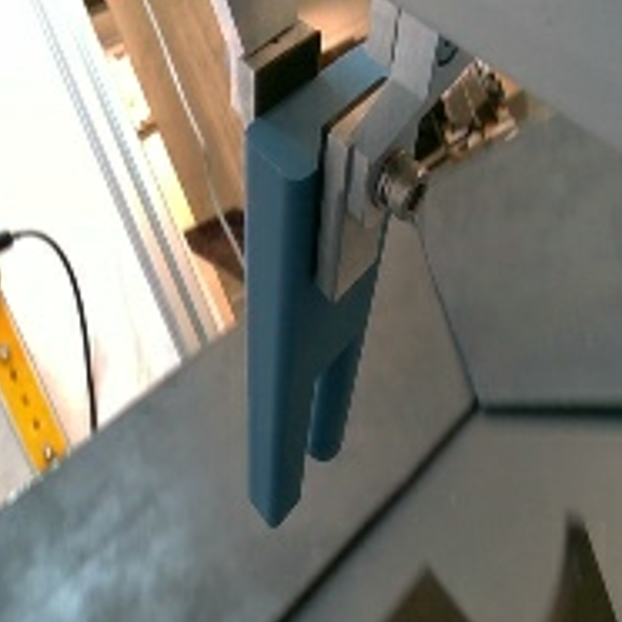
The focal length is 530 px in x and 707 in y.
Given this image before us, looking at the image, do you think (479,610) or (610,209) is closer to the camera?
(479,610)

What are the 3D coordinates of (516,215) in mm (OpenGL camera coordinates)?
(186, 65, -492)

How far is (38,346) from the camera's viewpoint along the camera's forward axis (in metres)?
0.517

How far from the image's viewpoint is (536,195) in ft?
1.564

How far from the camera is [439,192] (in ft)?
1.970

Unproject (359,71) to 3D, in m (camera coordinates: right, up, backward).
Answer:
(0.012, 0.044, -0.132)

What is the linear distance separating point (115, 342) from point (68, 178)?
13.9cm

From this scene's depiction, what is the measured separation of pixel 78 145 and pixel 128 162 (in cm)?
5.8

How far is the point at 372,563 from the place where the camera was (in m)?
0.382

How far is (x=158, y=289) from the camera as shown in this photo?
56.2cm

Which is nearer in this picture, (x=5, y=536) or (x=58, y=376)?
(x=5, y=536)

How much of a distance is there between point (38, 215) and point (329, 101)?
0.492 metres

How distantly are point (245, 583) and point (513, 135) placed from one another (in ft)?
1.298

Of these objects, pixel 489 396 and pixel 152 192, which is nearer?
pixel 489 396

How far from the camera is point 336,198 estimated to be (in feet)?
0.383

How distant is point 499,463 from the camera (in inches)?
15.77

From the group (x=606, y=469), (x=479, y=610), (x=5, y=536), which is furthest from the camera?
(x=5, y=536)

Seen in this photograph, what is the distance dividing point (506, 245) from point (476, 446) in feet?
0.480

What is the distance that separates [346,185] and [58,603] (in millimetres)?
364

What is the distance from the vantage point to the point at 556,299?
43.1 cm

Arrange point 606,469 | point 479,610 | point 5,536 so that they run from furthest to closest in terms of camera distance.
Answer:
point 5,536 → point 606,469 → point 479,610

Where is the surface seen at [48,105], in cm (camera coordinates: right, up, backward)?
(-27.7, 16.3, -53.7)

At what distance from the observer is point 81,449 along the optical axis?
0.436 m
